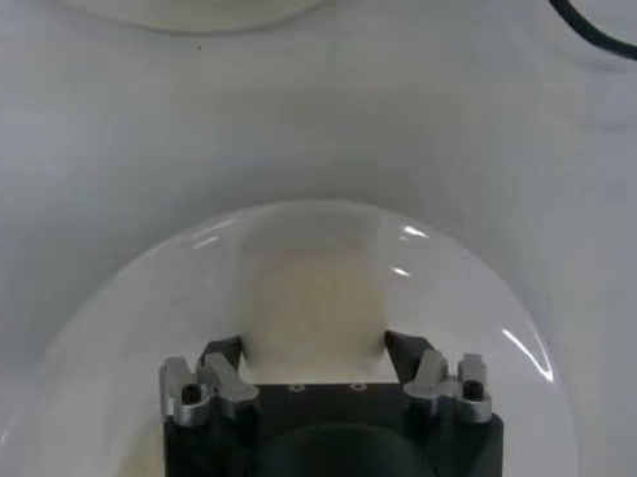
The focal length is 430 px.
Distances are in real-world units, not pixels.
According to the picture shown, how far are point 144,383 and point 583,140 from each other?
32.0cm

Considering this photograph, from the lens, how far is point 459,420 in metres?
0.152

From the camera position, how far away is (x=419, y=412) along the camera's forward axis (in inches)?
6.00

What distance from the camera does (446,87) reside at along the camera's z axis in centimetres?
27.9

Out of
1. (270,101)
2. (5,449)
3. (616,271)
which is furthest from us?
(616,271)

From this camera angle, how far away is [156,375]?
21.9cm

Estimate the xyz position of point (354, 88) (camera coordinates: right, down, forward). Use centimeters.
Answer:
(2.2, -9.1, 26.3)

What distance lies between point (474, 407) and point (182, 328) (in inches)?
5.68

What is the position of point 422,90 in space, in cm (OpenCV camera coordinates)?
(6.5, -9.4, 27.5)

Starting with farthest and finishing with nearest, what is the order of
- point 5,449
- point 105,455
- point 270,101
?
point 270,101
point 105,455
point 5,449

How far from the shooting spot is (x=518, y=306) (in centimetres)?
25.8

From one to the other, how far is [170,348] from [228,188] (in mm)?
93

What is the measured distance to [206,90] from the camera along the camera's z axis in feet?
0.791

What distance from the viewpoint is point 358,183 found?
0.261 meters

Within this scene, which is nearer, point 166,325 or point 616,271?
point 166,325

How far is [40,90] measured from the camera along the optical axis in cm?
21.9

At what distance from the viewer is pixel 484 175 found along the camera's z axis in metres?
0.283

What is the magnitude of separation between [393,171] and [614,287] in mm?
180

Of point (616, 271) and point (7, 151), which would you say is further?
point (616, 271)

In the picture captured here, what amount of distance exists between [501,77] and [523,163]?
0.195 feet

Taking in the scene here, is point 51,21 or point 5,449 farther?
point 51,21

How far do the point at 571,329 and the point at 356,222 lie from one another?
0.177m

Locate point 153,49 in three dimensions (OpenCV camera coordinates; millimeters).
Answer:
(-92, -105, 235)
